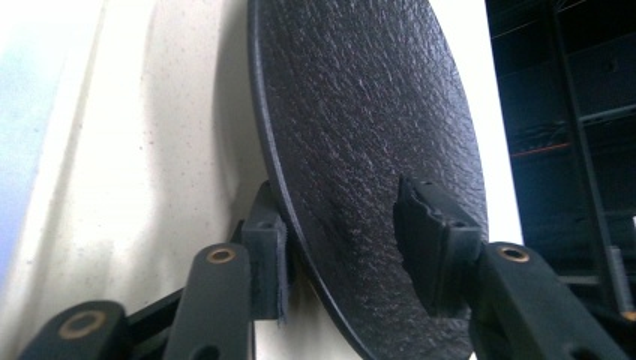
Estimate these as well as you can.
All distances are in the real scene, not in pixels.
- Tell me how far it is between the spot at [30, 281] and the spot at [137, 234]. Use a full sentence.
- The actual distance between the spot at [30, 281] and the spot at [137, 234] is close to 0.8 in.
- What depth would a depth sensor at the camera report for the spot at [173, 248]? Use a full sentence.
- The camera's distance to the spot at [173, 248] comes out to 3.4 in.
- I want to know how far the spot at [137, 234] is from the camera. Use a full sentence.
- The spot at [137, 234] has a depth from the camera of 3.1 in.
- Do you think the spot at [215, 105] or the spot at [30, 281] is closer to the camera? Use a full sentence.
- Between the spot at [215, 105] and the spot at [30, 281], the lens is nearest to the spot at [30, 281].
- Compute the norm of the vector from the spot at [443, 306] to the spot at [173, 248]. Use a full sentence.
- The straight-line distance between the spot at [443, 306] and the spot at [173, 248] is 2.7 in.
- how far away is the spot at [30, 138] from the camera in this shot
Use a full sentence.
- The estimated depth of the spot at [30, 138] from the camera is 2.6 in.
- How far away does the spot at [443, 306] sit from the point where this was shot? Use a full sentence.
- The range from the camera to the spot at [443, 306] is 2.9 in.
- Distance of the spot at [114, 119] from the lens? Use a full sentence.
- Measured from the camera, the spot at [114, 119] is 3.0 in away.
